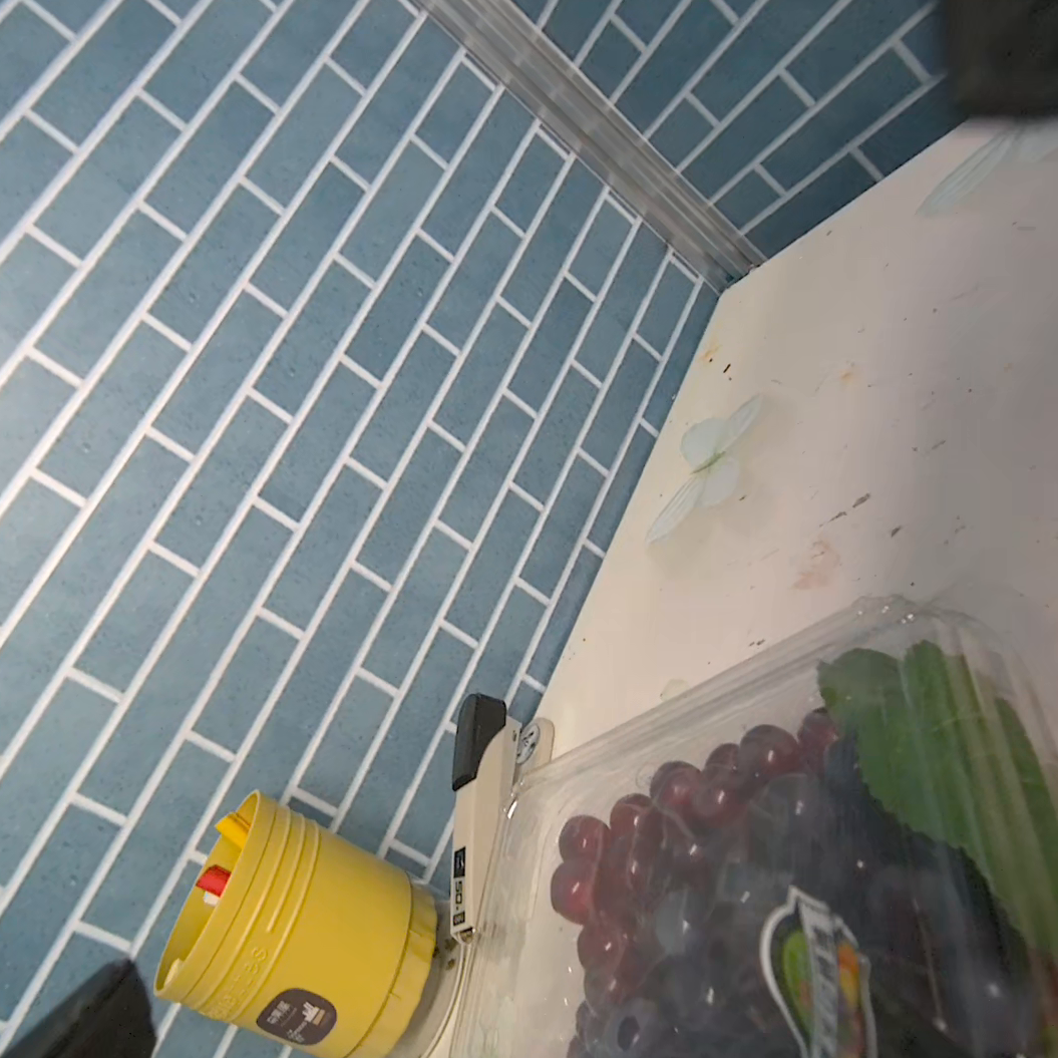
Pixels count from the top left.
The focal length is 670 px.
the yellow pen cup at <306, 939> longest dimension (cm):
16
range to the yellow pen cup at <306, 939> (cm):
37
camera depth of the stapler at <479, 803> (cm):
41
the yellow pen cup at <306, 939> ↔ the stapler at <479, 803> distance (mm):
117
